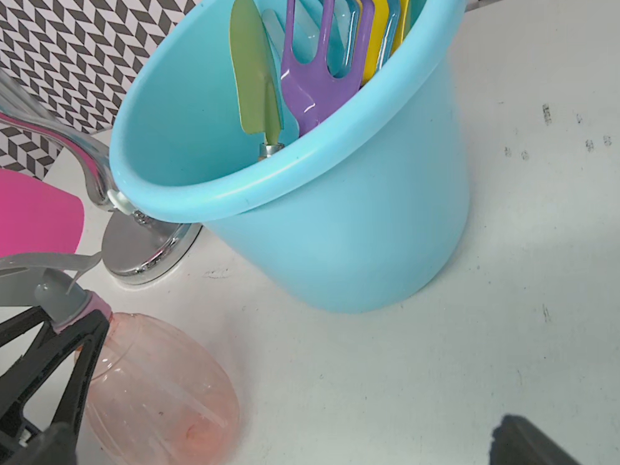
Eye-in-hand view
| lateral correction for the pinkish spray bottle at [167, 412] (m; use signs: + is right) | -0.06 |
| forward gap from the fingertips along the approach axis to the pinkish spray bottle at [167, 412] (m) | 0.12 |
